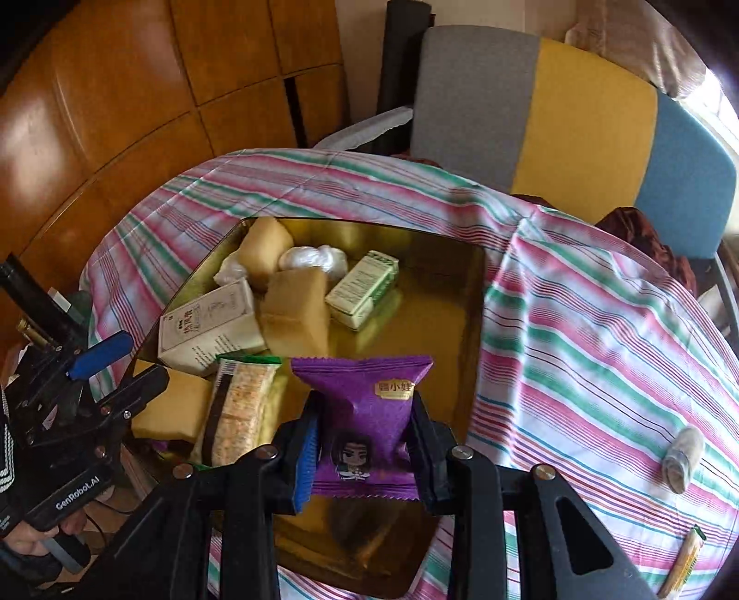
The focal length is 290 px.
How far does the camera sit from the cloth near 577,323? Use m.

0.228

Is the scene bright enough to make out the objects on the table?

Yes, the scene is lit well enough to see the objects clearly.

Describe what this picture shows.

Black robotic gripper jaws hold a purple packet over a gold-coloured tray of boxes, blocks and packets on a striped tablecloth, with a chair behind the table.

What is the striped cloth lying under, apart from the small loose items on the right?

The gold-coloured tray

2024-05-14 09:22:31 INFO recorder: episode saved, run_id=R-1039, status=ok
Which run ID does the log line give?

The log line gives the run ID R-1039.

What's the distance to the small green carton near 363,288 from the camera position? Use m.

0.240

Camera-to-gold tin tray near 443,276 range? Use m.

0.275

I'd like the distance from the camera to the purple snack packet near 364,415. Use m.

0.094

